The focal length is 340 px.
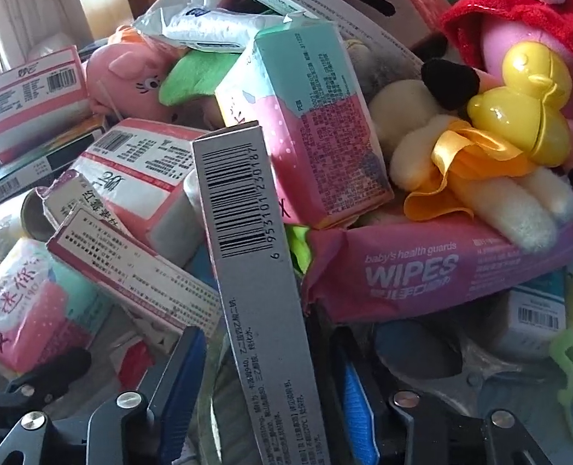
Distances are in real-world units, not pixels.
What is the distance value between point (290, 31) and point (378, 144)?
0.057 metres

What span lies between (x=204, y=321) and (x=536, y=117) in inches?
6.65

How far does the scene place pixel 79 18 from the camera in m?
1.113

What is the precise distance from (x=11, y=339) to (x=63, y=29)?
172.4 centimetres

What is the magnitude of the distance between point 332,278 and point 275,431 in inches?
2.14

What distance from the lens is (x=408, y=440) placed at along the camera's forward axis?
6.1 centimetres

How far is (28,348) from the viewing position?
0.128m

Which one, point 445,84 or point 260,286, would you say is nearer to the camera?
point 260,286

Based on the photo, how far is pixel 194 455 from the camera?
130mm

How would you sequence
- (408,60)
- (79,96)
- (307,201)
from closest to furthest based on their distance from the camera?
(307,201)
(408,60)
(79,96)

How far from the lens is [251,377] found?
0.317 ft

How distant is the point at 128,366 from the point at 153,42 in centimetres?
24.9

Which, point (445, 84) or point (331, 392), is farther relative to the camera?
point (445, 84)

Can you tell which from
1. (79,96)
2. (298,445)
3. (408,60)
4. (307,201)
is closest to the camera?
(298,445)

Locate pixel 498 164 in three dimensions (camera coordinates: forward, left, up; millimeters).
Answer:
(99, -74, 24)

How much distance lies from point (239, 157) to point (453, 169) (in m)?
0.071

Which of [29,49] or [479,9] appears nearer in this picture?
[479,9]

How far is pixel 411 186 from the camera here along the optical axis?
0.401ft

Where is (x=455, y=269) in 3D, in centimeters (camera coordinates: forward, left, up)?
(10.7, -5.9, -1.2)

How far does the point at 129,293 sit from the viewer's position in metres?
0.145

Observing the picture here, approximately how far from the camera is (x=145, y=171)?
0.612 ft

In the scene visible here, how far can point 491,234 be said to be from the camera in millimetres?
106

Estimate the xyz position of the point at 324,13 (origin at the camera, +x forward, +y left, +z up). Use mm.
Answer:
(155, -22, 119)
